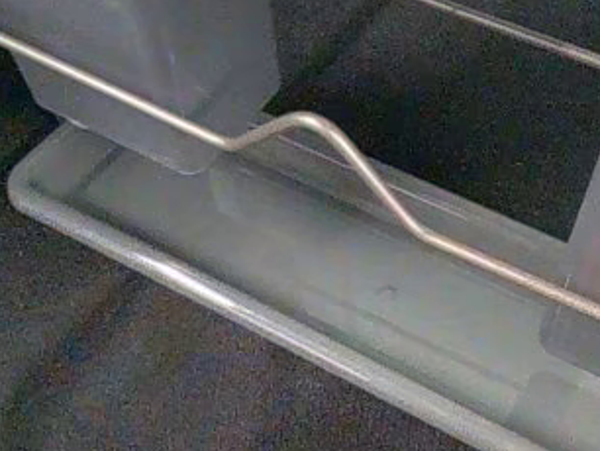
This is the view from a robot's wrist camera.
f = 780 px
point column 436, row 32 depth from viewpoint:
12 inches
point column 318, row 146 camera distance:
10 inches
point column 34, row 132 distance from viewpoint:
11 inches
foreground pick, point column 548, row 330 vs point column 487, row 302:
point column 548, row 330
